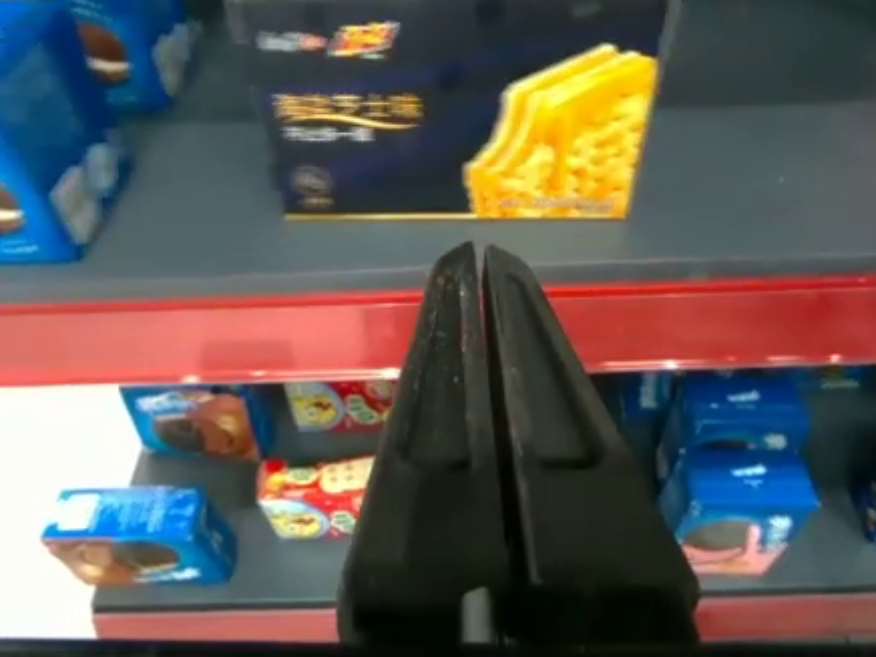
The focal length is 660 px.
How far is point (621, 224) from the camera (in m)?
0.292
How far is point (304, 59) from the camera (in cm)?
23.4
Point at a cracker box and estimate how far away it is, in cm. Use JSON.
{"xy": [489, 27], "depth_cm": 22.4}
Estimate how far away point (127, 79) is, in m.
0.342
